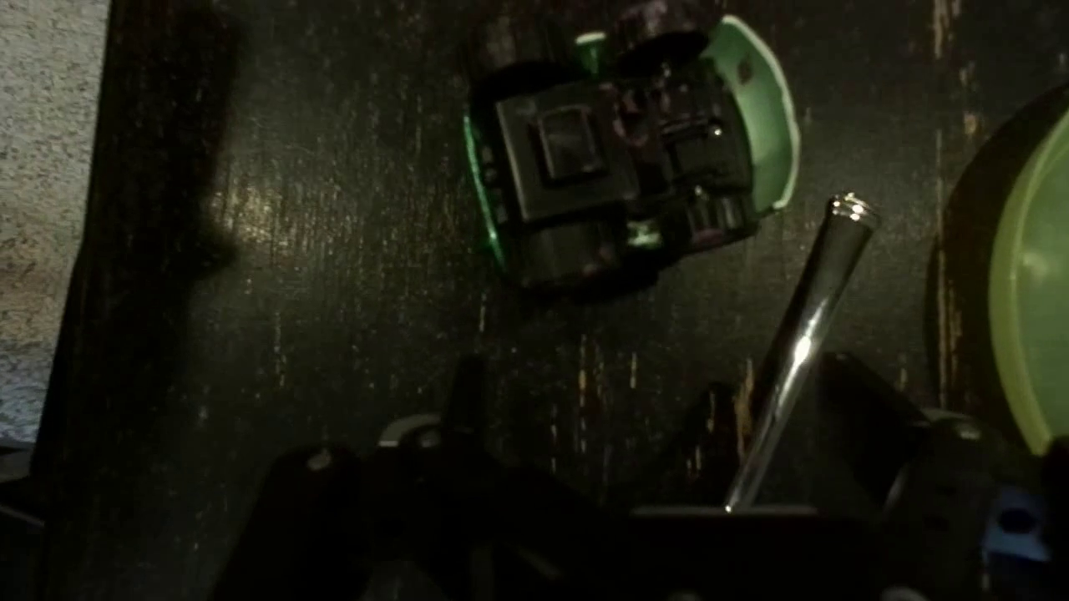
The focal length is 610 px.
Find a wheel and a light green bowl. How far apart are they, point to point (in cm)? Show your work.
Wheel: pixel (521, 59), depth ≈ 14.9 cm
Light green bowl: pixel (1030, 257), depth ≈ 19.0 cm
Difference in the image plane ≈ 16.3 cm
Depth difference = 19.0 - 14.9 = 4.1 cm
Total distance = √(difference in the image plane² + depth difference²) = √(16.3² + 4.1²) = 16.8 cm
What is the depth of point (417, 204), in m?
0.19
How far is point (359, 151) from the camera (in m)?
0.19
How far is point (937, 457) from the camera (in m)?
0.10
